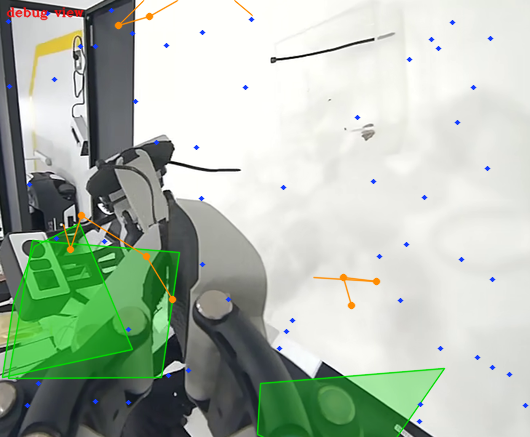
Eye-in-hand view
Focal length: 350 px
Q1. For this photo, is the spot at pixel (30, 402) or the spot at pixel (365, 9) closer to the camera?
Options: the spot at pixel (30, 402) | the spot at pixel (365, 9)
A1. the spot at pixel (30, 402)

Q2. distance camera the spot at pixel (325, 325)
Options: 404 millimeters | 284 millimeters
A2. 404 millimeters

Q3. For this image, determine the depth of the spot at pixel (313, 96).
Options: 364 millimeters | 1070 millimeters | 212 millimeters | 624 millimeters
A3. 364 millimeters

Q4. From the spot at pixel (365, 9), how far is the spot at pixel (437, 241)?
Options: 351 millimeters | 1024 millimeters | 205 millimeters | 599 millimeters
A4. 205 millimeters

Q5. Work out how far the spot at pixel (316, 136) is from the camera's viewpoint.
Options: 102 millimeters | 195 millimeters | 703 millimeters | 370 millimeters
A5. 370 millimeters

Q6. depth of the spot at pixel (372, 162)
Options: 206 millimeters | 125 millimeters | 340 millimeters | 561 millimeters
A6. 340 millimeters

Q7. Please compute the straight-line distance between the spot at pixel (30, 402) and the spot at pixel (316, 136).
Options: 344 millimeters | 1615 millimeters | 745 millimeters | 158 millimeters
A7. 344 millimeters

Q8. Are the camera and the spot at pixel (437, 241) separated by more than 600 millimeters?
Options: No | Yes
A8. No

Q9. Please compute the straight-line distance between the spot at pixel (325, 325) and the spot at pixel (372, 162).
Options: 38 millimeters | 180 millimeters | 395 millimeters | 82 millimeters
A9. 180 millimeters

